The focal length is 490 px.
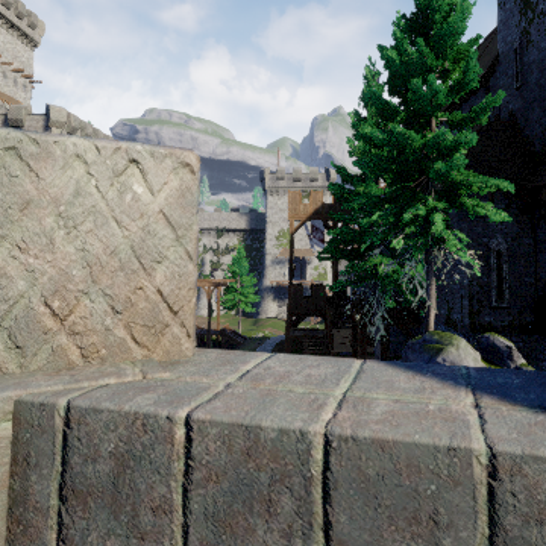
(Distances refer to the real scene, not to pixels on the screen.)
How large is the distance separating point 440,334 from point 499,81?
1349 centimetres

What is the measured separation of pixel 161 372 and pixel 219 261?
76645 millimetres

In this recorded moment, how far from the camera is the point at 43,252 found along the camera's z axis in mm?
2084

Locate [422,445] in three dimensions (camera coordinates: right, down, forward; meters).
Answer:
(0.42, 0.47, 1.41)

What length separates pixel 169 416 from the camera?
5.42ft

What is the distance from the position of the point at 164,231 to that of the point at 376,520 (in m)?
1.46

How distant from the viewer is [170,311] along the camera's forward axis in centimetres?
234

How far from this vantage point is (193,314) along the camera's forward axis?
7.93 ft

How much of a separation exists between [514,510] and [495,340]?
50.4 feet

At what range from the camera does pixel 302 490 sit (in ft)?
5.00

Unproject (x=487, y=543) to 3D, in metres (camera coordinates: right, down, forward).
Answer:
(0.57, 0.70, 1.37)

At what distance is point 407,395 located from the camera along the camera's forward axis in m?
1.81

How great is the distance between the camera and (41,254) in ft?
6.83

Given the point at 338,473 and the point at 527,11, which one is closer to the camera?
the point at 338,473

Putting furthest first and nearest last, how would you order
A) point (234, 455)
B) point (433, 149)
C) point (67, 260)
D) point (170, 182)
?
point (433, 149), point (170, 182), point (67, 260), point (234, 455)

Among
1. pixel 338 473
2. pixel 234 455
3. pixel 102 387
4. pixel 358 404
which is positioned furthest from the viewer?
pixel 102 387

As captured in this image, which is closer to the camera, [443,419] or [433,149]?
[443,419]

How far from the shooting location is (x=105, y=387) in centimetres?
193

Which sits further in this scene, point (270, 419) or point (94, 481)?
point (94, 481)

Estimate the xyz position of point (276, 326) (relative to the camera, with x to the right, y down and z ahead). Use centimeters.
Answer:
(72, 674, 6719)

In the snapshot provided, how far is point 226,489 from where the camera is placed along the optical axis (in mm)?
1600

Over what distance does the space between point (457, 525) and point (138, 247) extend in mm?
1612

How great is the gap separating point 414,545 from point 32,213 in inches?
71.2
